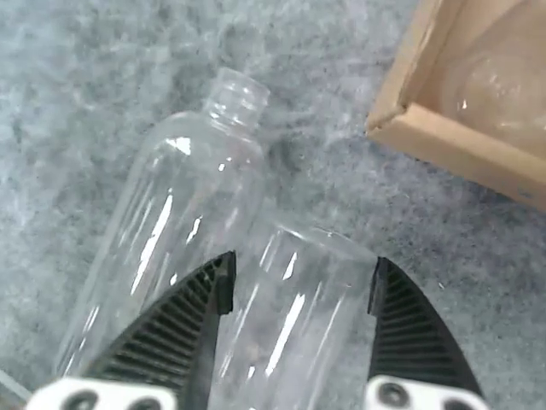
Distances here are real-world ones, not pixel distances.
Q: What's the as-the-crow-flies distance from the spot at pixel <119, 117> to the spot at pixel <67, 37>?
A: 3.8 cm
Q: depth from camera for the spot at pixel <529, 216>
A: 14.2 cm
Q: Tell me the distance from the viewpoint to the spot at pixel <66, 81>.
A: 15.3 cm
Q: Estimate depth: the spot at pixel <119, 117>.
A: 15.2 cm
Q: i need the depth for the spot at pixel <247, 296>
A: 15.2 cm
